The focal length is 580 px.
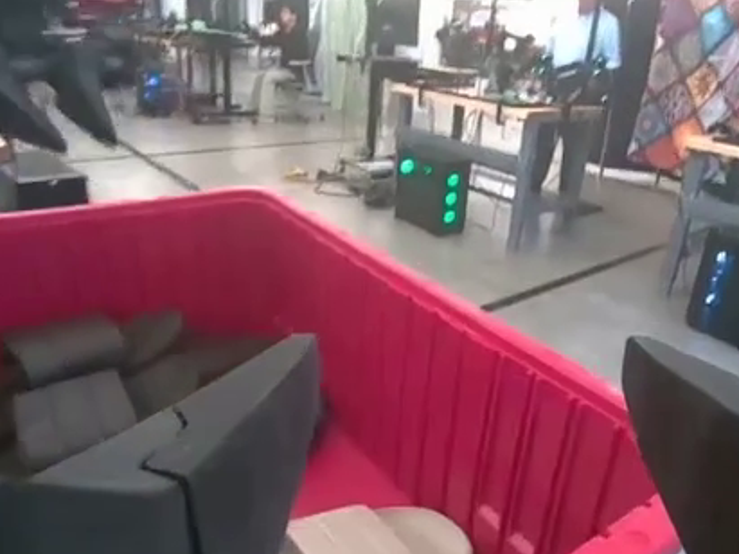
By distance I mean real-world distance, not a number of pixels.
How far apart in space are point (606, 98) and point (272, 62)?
319.0 cm

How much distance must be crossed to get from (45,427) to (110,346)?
3.70 inches

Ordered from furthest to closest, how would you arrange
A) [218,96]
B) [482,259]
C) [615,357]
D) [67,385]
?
[218,96] > [482,259] > [615,357] > [67,385]

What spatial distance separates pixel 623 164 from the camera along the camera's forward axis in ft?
17.538

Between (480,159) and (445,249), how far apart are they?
57.7 centimetres

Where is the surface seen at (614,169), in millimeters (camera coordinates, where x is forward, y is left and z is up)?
(5288, -2278, 996)

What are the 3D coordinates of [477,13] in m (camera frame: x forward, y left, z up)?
(3.783, -0.711, 1.726)

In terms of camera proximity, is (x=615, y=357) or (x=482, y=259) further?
(x=482, y=259)

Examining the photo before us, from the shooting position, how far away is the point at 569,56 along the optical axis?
348.1cm

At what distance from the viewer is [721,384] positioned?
0.080 m

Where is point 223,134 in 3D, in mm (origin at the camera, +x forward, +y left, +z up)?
(5508, 1320, 1312)

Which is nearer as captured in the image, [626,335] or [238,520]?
[238,520]

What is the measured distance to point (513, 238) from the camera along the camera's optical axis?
3.448 metres

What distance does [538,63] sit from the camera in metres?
3.448

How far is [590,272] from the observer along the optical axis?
3171 mm

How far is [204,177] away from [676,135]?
3.964m

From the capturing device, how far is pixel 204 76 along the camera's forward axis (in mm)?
5553

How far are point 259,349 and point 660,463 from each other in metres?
0.547

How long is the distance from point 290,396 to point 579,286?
10.173 ft

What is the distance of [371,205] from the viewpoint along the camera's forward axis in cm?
414.0

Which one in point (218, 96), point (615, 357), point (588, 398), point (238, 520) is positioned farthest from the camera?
point (218, 96)

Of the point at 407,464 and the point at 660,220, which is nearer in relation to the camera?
the point at 407,464

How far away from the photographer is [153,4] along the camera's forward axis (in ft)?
17.280
